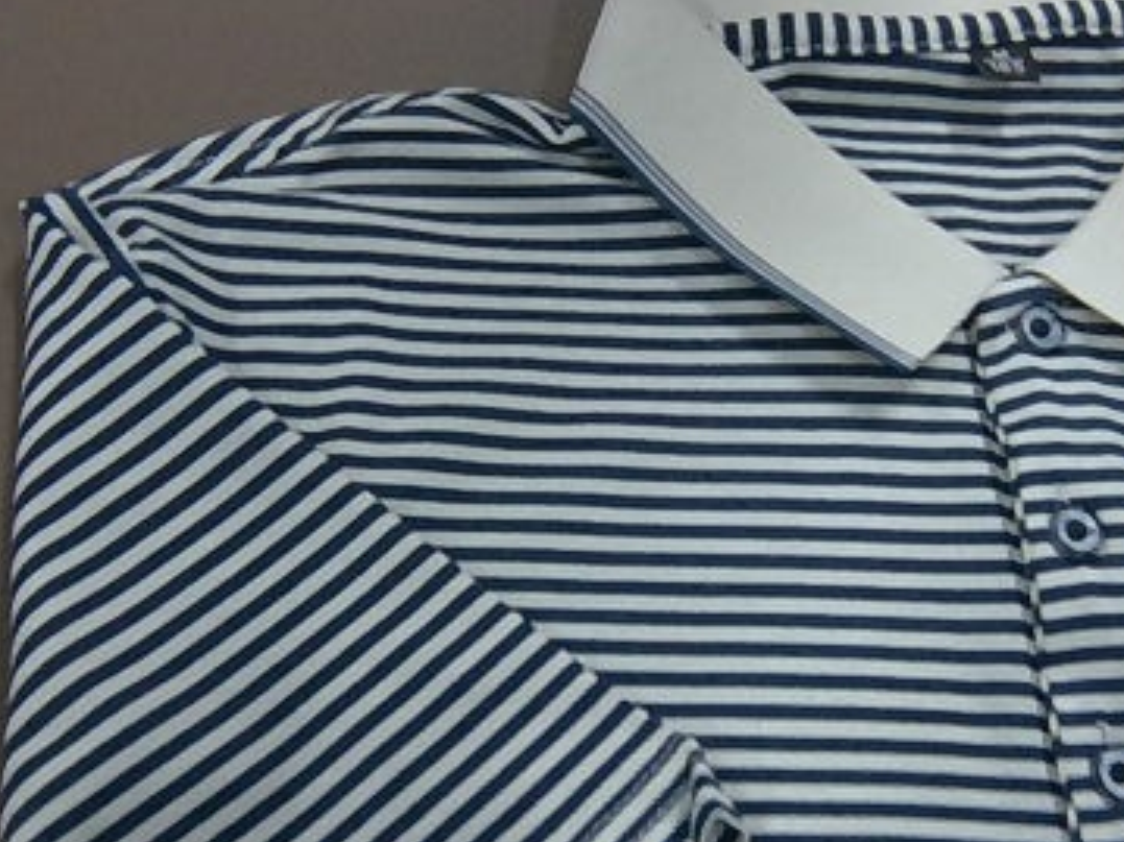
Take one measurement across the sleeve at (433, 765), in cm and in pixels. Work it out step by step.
True span ~ 13.2 cm
Edges: (7, 718), (723, 797)
Span in the image = sqrt((723 - 7)**2 + (797 - 718)**2) = 720 px
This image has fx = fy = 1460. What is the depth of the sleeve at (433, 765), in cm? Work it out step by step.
Depth = focal length * true span / span in the image = 1460 * 13.2 / 720 = 26.8 cm
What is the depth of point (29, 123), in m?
0.320
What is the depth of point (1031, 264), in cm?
33.5
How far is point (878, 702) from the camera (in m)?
0.289
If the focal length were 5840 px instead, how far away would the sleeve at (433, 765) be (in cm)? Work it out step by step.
Depth = focal length * true span / span in the image = 5840 * 13.2 / 720 = 107.1 cm
